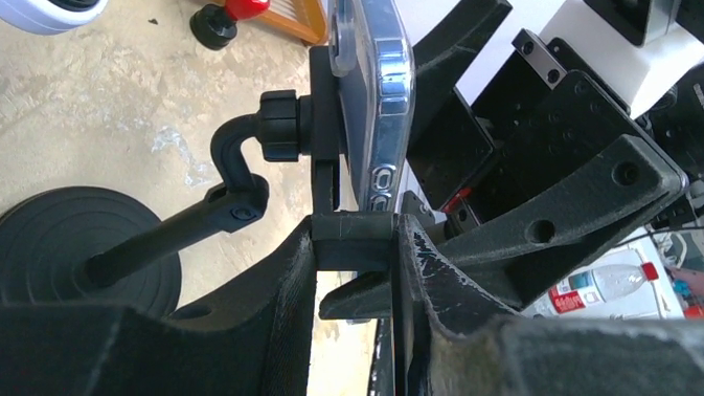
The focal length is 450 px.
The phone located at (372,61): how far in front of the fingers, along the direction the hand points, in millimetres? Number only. 7
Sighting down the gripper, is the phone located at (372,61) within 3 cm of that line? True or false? false
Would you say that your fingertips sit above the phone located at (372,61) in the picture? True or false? false
